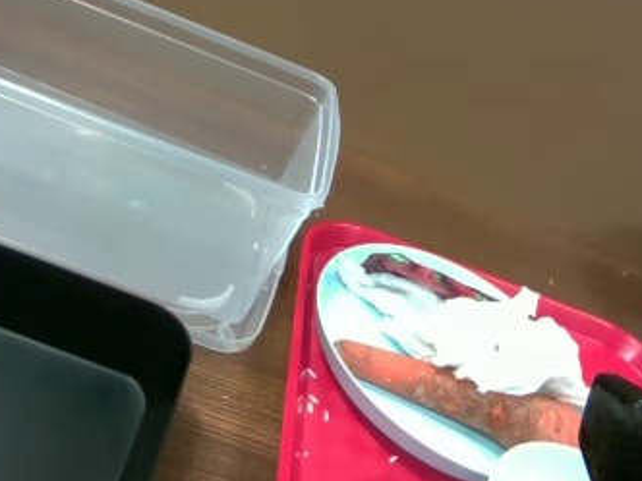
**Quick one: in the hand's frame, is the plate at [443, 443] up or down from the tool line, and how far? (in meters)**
It's 0.198 meters down.

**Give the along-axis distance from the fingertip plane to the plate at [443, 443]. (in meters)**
The plate at [443, 443]: 0.168 meters.

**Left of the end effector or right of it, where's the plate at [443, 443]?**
Right for the plate at [443, 443].

